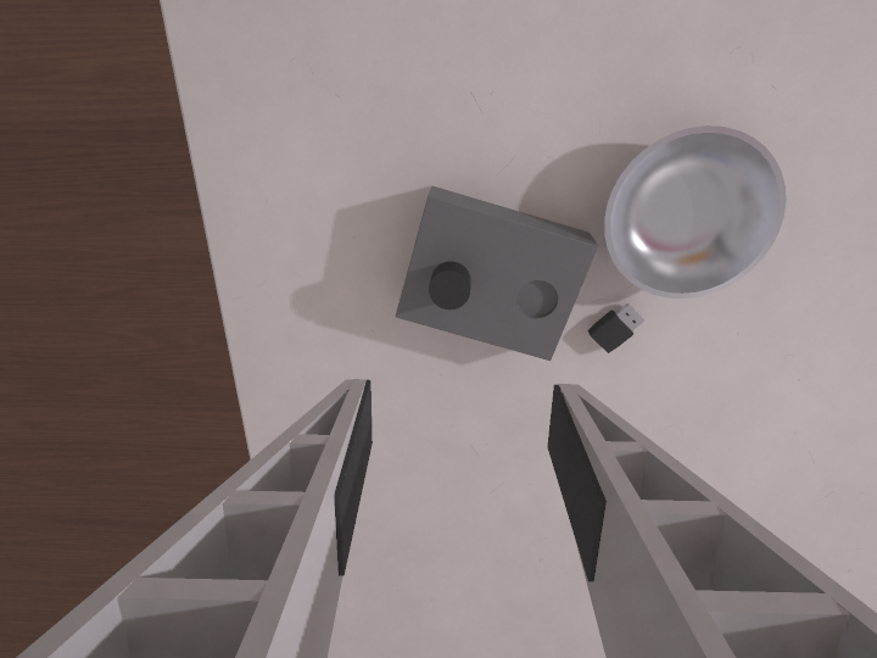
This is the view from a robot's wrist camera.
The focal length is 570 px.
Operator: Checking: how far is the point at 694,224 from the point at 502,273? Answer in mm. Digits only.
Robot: 104
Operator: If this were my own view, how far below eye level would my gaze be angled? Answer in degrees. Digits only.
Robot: 65
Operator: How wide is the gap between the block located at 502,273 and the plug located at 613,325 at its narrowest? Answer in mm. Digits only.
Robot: 20
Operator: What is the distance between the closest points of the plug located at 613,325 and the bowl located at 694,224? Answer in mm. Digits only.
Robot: 20
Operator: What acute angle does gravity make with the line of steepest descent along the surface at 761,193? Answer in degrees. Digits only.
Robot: 35
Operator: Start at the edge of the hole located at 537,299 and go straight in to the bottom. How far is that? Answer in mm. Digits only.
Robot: 4
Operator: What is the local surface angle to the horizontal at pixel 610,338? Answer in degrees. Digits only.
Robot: 1
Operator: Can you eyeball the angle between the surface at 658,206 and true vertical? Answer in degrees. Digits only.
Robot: 90
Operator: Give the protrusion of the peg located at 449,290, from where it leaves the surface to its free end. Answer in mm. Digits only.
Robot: 15
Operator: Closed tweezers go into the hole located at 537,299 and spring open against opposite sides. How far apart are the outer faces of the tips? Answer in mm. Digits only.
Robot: 22
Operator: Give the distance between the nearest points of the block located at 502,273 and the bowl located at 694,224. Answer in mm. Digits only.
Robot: 4
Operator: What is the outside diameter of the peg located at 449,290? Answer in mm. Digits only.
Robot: 21
